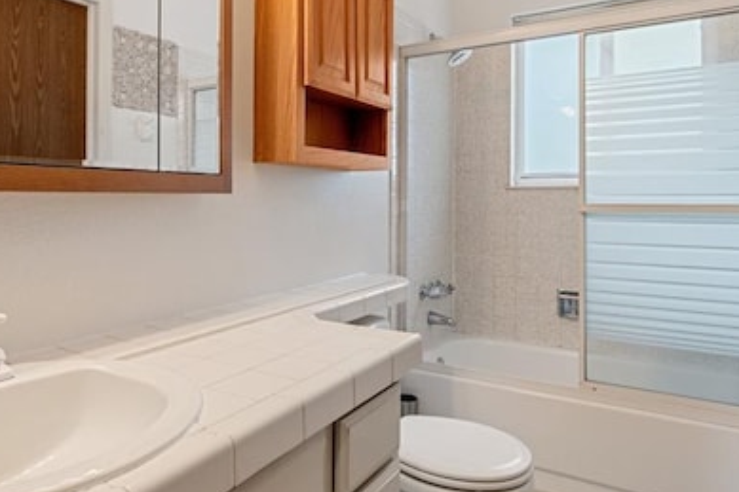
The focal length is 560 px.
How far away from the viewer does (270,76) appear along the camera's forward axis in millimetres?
1641

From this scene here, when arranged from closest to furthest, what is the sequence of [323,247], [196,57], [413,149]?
[196,57]
[323,247]
[413,149]

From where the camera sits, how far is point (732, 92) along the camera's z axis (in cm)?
212

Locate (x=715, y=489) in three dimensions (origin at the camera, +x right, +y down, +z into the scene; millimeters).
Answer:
(1156, 810, 2154)

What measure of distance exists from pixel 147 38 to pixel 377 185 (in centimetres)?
136

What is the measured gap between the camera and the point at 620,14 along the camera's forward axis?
2.25 m

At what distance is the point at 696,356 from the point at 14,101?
234cm

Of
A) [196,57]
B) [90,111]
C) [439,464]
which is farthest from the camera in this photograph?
[439,464]

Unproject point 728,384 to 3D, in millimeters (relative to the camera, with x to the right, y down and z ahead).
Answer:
(1253, 475, 2210)

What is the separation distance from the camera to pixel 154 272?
1.36 m

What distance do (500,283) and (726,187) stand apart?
1.22 meters

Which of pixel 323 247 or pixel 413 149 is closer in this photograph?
pixel 323 247

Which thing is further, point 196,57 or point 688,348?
point 688,348

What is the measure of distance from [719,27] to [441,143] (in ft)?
4.24

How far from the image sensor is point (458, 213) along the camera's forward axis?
3165 mm

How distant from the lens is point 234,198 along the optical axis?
1629mm

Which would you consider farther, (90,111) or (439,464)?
(439,464)

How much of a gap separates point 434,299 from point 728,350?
48.4 inches

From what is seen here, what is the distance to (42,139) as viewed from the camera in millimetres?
1002

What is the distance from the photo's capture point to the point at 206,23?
1377 millimetres

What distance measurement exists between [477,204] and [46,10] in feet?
8.10

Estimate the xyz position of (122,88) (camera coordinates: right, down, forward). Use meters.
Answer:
(-0.55, -0.35, 1.17)

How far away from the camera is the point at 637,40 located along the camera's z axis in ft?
7.51
